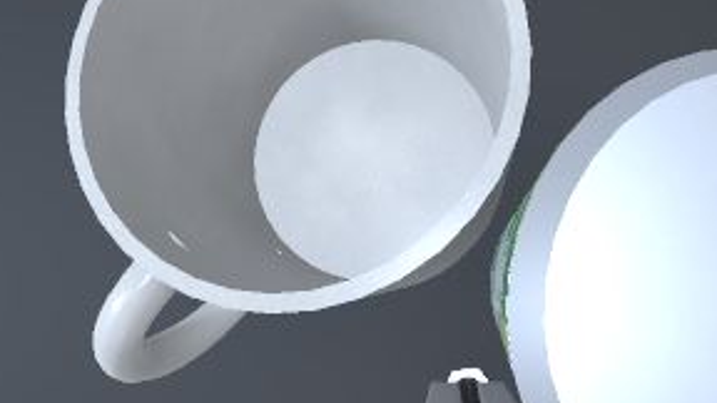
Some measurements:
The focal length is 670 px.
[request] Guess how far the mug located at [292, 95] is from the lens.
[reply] I'd estimate 20 cm.
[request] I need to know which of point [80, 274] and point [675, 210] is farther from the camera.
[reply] Looks like point [80, 274].
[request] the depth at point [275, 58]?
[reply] Its depth is about 19 cm.
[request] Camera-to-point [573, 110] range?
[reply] Maybe 19 cm.
